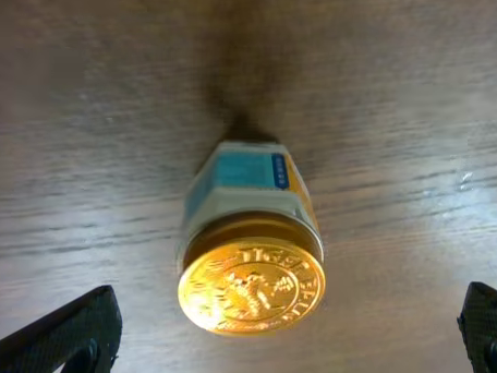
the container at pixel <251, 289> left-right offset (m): 0.010 to the left
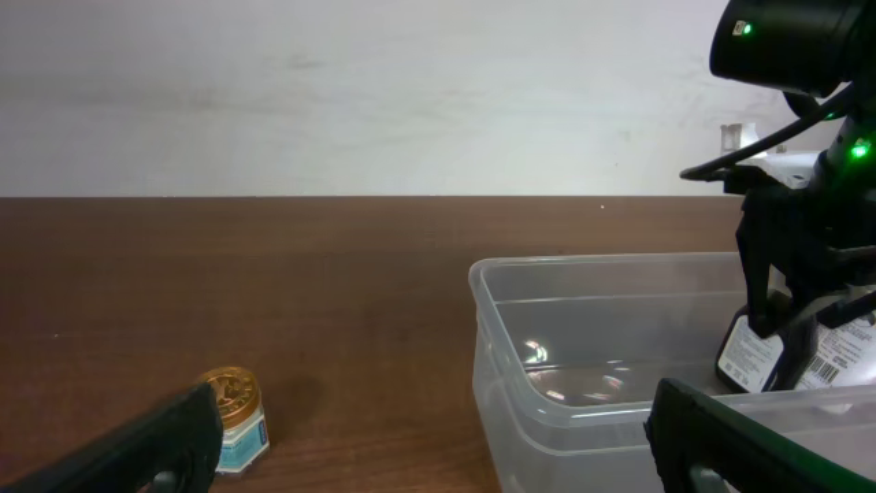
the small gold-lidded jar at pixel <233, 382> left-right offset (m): 0.116 to the left
